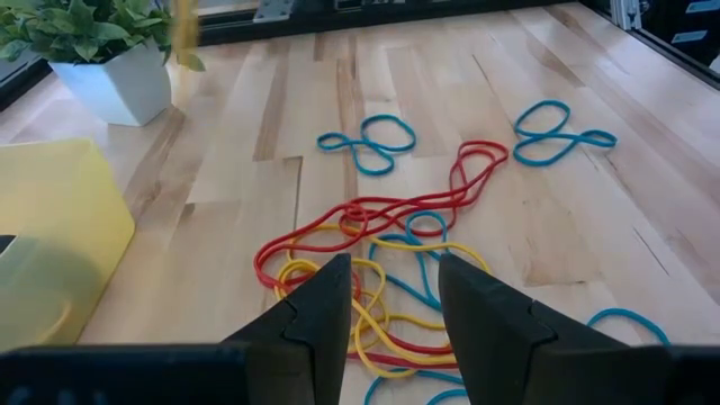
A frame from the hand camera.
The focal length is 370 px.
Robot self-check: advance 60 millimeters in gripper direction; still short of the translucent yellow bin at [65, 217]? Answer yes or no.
yes
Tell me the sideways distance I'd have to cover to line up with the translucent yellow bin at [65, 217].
Looks like 170 millimeters to the left.
